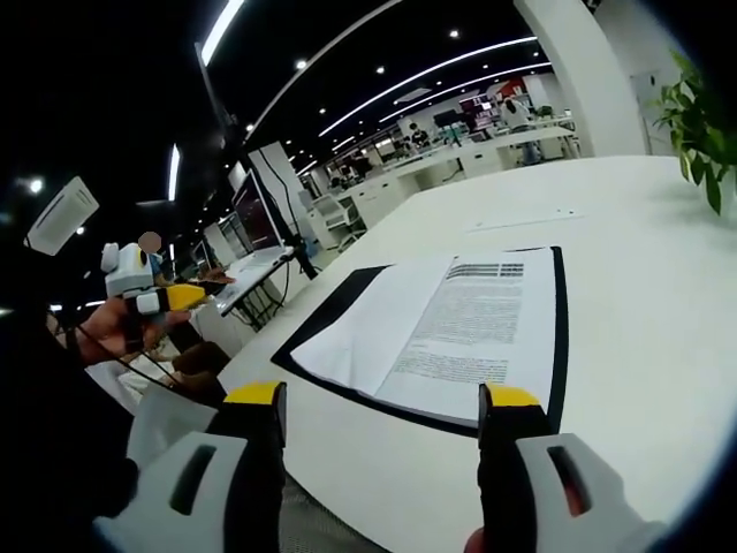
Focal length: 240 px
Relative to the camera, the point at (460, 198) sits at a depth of 31.2 inches.
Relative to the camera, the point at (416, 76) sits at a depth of 145.2 inches.
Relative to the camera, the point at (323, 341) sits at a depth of 15.6 inches.
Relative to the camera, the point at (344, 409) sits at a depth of 10.6 inches.
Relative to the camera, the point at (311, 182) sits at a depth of 201.9 inches.
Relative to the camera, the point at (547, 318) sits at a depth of 8.9 inches.
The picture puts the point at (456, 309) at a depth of 12.6 inches.
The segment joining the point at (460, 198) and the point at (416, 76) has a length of 195.1 inches.
